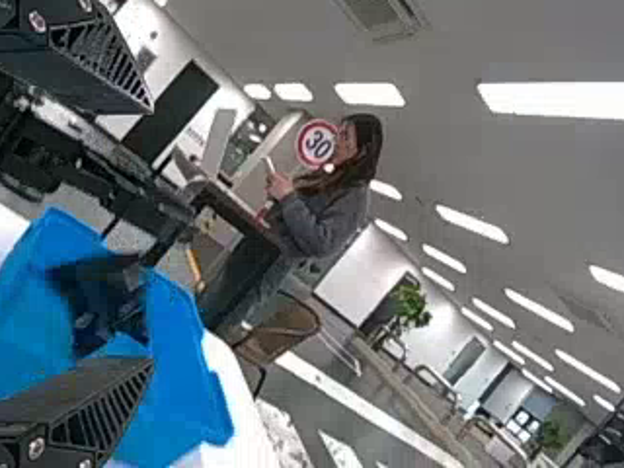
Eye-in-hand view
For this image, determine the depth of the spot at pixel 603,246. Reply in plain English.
It's 3.72 metres away.
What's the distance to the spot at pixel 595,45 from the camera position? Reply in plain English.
It's about 2.22 metres away.
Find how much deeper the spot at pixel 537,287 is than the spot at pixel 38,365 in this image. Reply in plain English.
5.16 metres.
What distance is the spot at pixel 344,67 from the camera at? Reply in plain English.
Estimated at 4.32 metres.
